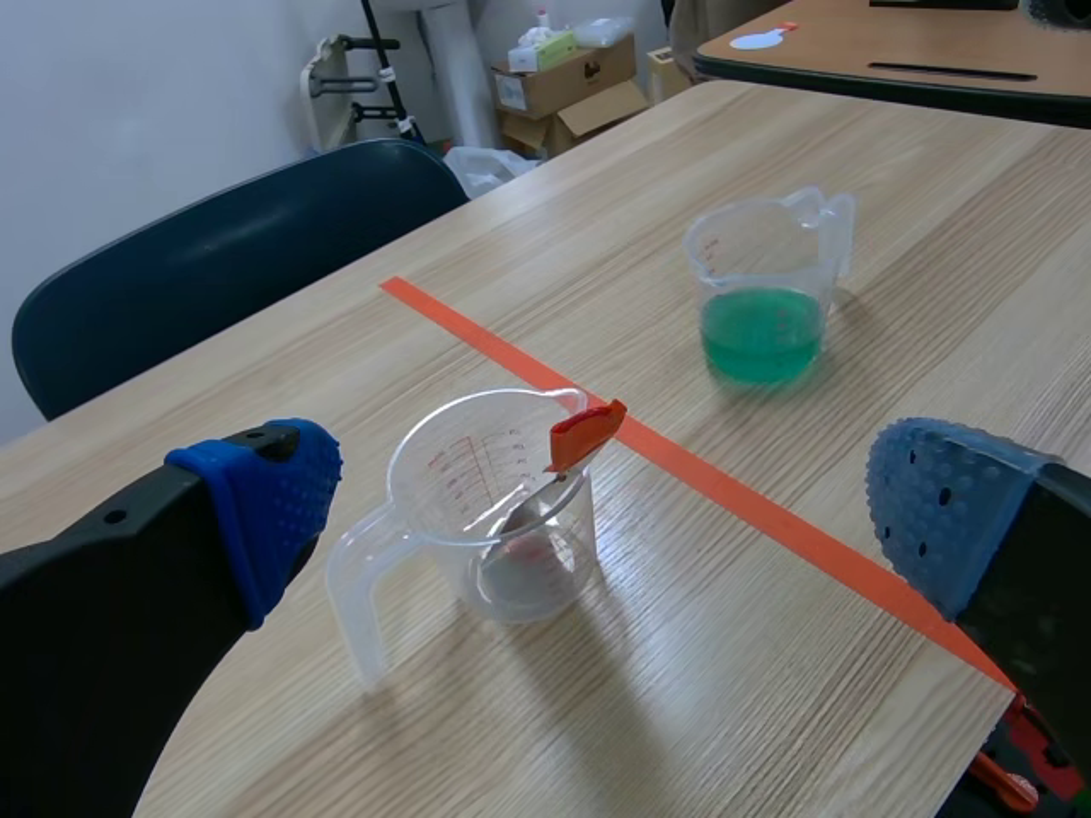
**Question:** Camera-to-measuring cup at (767, 256) range, in cm?
**Answer:** 44.6cm

**Question:** Quick check: width of the measuring cup at (767, 256), in cm?
**Answer:** 8.0cm

